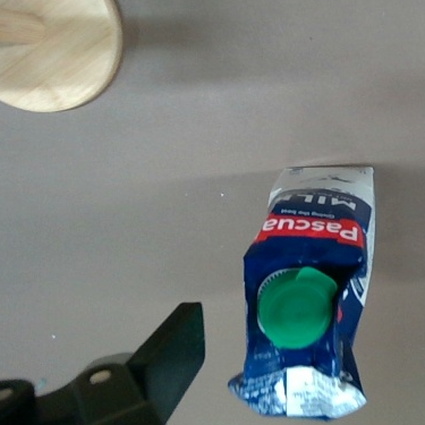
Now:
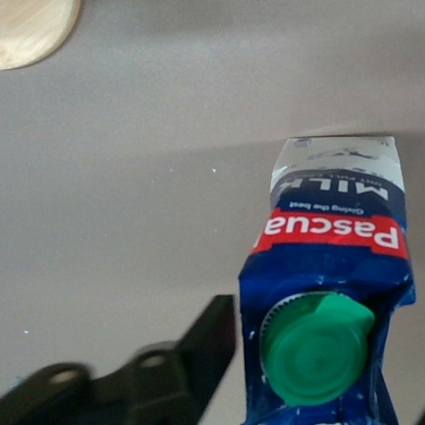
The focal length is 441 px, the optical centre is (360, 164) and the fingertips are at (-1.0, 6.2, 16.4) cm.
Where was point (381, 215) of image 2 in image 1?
[347, 219]
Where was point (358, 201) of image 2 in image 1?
[332, 209]
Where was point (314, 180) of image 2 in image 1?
[300, 196]
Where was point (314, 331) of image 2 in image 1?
[294, 293]
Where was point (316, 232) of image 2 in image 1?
[299, 229]
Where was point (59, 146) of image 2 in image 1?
[94, 174]
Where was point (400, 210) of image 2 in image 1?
[364, 217]
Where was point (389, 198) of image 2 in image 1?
[356, 209]
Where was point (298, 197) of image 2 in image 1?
[288, 206]
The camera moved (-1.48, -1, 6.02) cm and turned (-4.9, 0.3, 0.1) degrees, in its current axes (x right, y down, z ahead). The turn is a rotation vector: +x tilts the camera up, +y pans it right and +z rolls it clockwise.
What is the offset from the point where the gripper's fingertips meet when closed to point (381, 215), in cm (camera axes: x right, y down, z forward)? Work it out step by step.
In image 1: (347, 219)
Lens distortion: small
Without the rotation = (347, 219) rotated by (4.9, -0.3, -0.1) degrees = (345, 181)
Disparity in x = 345 − 381 = -36 px
Pixels from centre = 345 − 360 = -15 px
Depth = (focal length × move right − pixels from centre × move ahead) / disparity = (441 × (-1.48) − (-15) × 6.02) / (-36) = (-652.68 − (-90.3)) / (-36) = -562.38 / (-36) = 15.6 cm
Right of the camera = (x − centre x) × depth / focal length = (381 − 360) × 15.6 / 441 = 0.7 cm
Down from the camera = (y − centre y) × depth / focal length = (215 − 164) × 15.6 / 441 = 1.8 cm
Offset = (right, down, depth) − fingertips = (0.7, 1.8, 15.6) − (-1.0, 6.2, 16.4) = (1.7, -4.4, -0.8) cm
Between the fingers? no
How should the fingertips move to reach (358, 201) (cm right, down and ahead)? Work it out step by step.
In image 1: (332, 209)
Lens distortion: small
Without the rotation = (332, 209) rotated by (4.9, -0.3, -0.1) degrees = (330, 171)
Disparity in y = 171 − 201 = -30 px
Pixels from centre = 171 − 164 = 7 px
Depth = (focal length × move down − pixels from centre × move ahead) / disparity = (441 × (-1) − 7 × 6.02) / (-30) = (-441 − 42.14) / (-30) = -483.14 / (-30) = 16.1 cm
Right of the camera = (x − centre x) × depth / focal length = (358 − 360) × 16.1 / 441 = -0.1 cm
Down from the camera = (y − centre y) × depth / focal length = (201 − 164) × 16.1 / 441 = 1.4 cm
Offset = (right, down, depth) − fingertips = (-0.1, 1.4, 16.1) − (-1.0, 6.2, 16.4) = (0.9, -4.8, -0.3) cm
Between the fingers? no
